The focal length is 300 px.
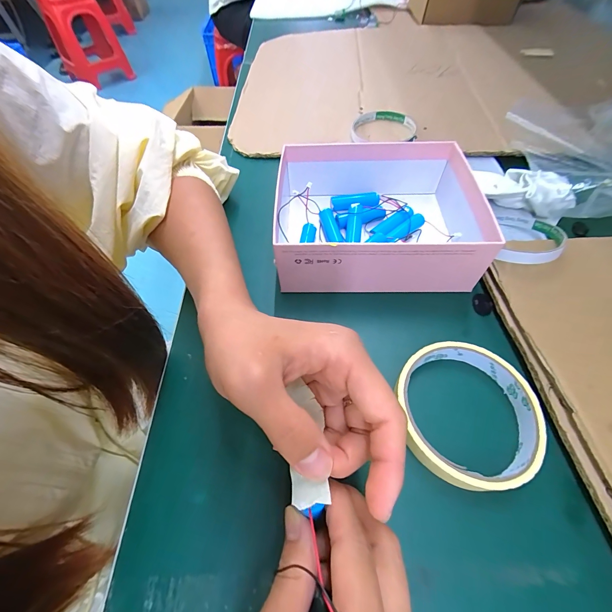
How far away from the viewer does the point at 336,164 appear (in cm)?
30.3

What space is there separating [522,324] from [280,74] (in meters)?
0.828

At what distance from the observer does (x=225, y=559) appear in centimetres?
16.4

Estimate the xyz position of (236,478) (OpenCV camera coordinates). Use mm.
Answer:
(-43, 107, 186)

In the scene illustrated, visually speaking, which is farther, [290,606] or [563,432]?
[563,432]

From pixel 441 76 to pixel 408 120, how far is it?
0.546ft

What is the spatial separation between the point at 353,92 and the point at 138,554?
80.1 centimetres

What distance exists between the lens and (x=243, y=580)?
0.519ft

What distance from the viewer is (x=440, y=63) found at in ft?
1.614

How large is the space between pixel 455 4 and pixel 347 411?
0.875m

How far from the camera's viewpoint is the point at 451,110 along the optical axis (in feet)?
1.549

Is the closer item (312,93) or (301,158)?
(301,158)

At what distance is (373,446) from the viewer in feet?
0.423

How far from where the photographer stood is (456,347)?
0.694 feet

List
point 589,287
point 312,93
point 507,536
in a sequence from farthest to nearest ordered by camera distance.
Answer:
point 312,93 → point 589,287 → point 507,536

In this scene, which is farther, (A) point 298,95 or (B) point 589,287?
(A) point 298,95

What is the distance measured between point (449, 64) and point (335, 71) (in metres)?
0.271

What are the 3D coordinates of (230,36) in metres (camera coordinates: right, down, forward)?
(-0.350, -1.248, 1.383)

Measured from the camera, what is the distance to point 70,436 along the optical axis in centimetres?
19.6

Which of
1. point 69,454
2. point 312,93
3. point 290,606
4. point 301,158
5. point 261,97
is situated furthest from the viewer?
point 261,97

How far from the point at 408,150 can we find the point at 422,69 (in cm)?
29.7

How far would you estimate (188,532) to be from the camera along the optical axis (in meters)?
0.173

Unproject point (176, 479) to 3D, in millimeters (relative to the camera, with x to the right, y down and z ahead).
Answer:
(-81, 109, 187)
